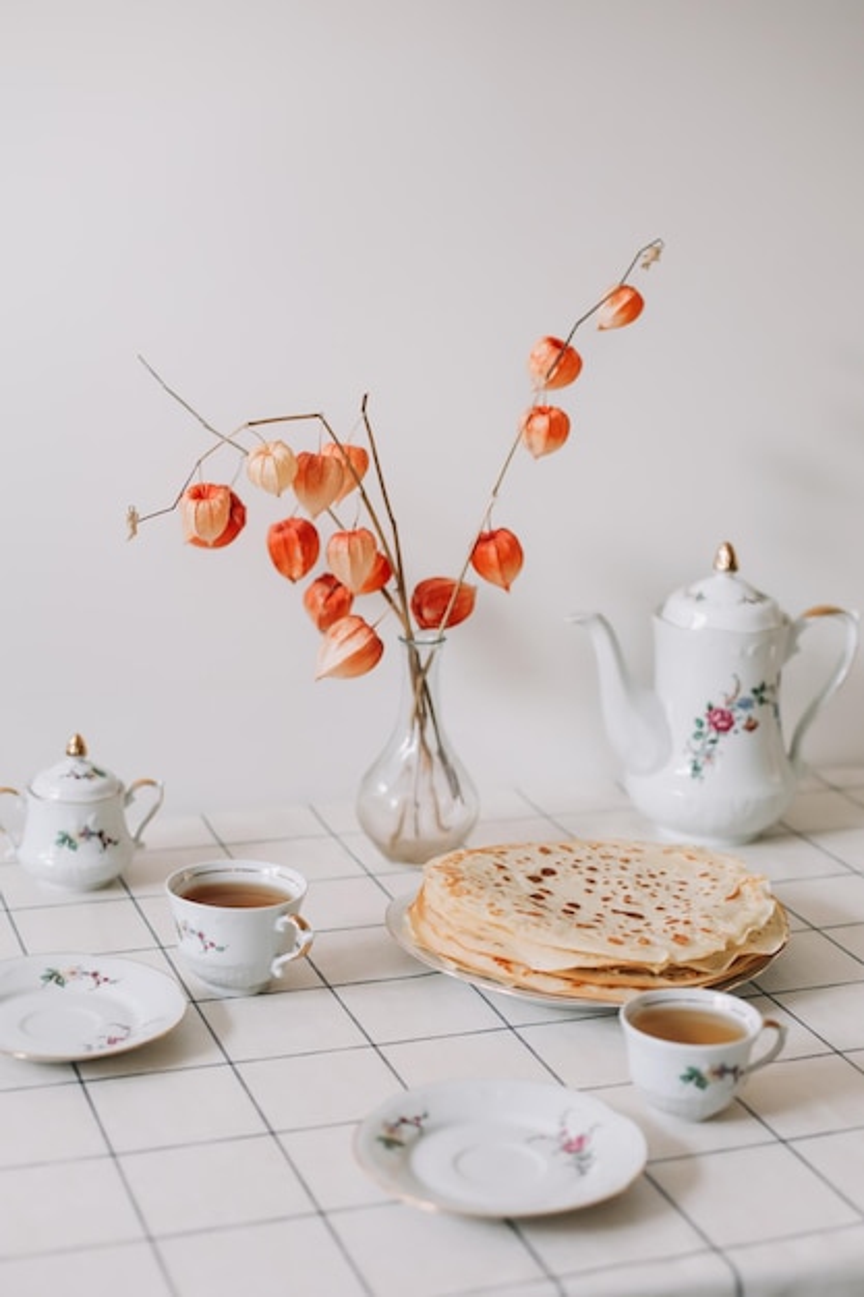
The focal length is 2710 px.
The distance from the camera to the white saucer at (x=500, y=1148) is 1.43 m.
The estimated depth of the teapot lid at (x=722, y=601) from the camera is 1.85 m.
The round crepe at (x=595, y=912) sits 1.63 m from the camera.
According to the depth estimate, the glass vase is 1.80 m from the camera.
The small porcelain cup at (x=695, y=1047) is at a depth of 1.46 m.
